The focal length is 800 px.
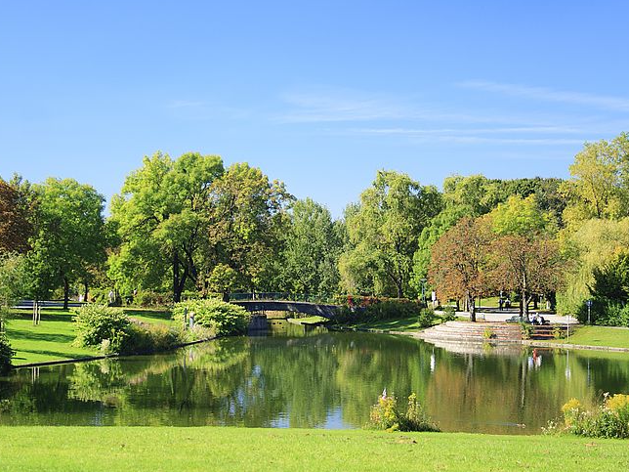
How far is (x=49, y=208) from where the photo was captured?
5708 centimetres

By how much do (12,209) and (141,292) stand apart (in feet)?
59.4

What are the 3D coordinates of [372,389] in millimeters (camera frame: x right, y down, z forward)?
(2180, 5765, 30381)

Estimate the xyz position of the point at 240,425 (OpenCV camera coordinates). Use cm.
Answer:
(-200, 514, 2182)

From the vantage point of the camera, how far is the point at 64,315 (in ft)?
182

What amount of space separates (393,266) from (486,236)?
49.6 ft

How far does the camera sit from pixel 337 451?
14.2 m

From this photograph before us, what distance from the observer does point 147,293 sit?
66343 millimetres

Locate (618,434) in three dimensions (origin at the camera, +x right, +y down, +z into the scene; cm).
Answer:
(705, 459, 1892)

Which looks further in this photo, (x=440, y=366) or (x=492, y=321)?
(x=492, y=321)

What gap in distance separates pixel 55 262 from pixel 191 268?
1212 cm

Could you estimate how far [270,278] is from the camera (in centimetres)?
7181

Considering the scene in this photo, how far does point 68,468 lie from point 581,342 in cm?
4499

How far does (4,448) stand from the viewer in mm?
13661

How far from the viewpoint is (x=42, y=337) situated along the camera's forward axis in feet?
139

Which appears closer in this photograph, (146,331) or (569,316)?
(146,331)

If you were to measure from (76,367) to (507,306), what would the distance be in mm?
54020

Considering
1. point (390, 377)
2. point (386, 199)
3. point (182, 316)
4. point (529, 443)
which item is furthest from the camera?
point (386, 199)

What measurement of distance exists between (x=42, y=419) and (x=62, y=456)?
364 inches

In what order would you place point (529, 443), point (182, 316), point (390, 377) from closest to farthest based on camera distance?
point (529, 443) → point (390, 377) → point (182, 316)

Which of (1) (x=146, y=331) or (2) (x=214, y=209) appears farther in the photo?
(2) (x=214, y=209)

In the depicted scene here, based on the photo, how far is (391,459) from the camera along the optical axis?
1333 centimetres

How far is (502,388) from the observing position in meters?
31.5
